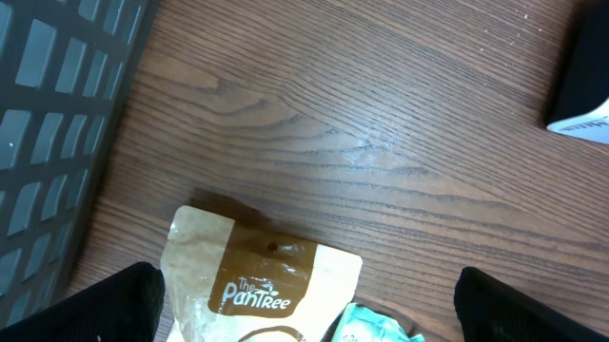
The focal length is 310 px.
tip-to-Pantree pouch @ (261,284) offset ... left by 32 mm, then down by 103 mm, then forward by 97 mm
